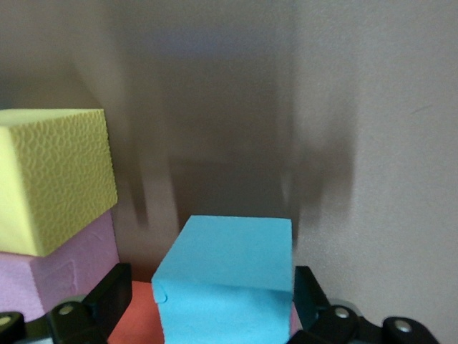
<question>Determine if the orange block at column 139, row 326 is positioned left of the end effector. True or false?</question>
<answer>true</answer>
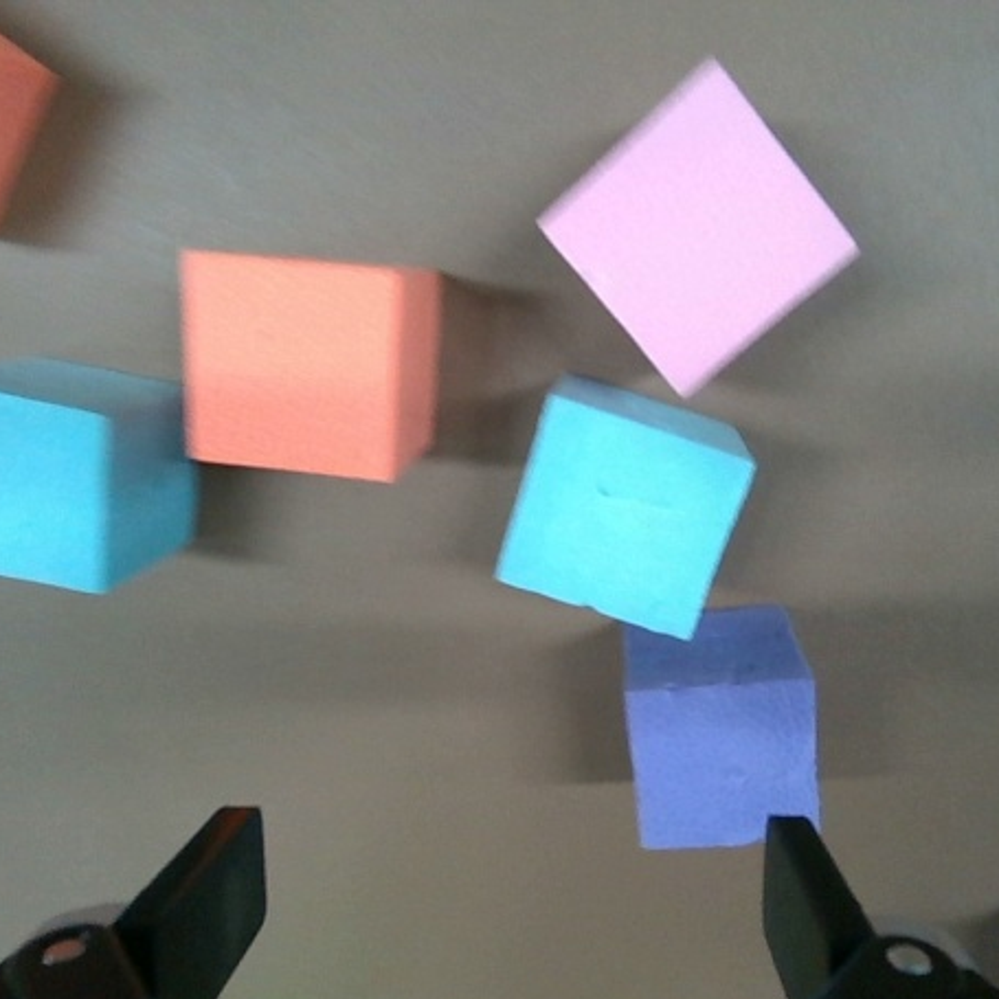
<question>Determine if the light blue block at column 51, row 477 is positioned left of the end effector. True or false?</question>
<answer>true</answer>
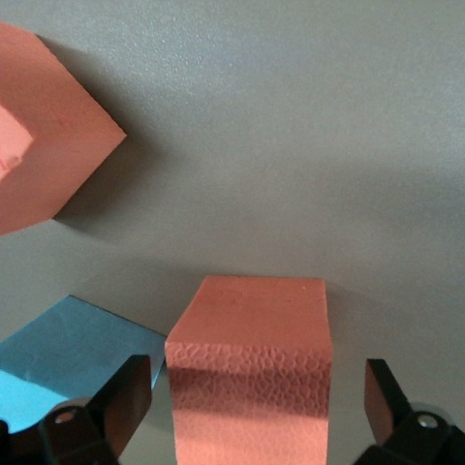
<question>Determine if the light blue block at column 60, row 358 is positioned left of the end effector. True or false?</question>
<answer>true</answer>
